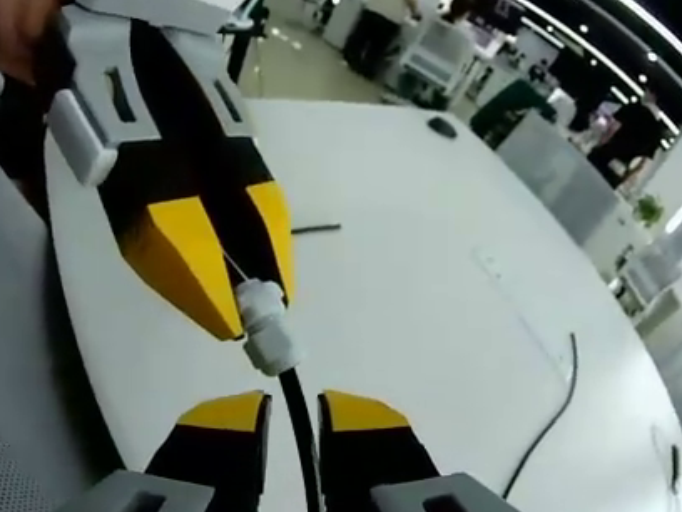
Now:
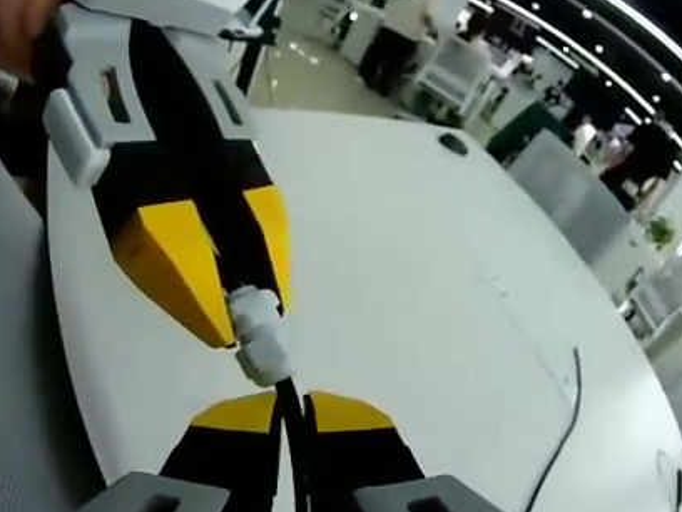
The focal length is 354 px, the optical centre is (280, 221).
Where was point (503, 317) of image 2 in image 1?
[499, 298]
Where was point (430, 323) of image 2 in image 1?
[429, 307]
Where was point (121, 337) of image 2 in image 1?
[136, 338]
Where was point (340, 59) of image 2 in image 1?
[322, 43]
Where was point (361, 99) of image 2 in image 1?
[347, 83]
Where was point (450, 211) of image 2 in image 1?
[443, 196]
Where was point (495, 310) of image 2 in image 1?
[490, 292]
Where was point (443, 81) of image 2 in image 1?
[428, 62]
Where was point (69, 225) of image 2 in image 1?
[73, 228]
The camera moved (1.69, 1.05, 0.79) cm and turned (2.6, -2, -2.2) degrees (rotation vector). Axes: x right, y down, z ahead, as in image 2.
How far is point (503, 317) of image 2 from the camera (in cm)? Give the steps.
In image 1: (499, 298)
Lens distortion: too large to triangulate
Estimated depth ≈ 46.6 cm
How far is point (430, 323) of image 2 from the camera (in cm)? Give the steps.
In image 1: (429, 307)
Lens distortion: too large to triangulate
Estimated depth ≈ 40.5 cm
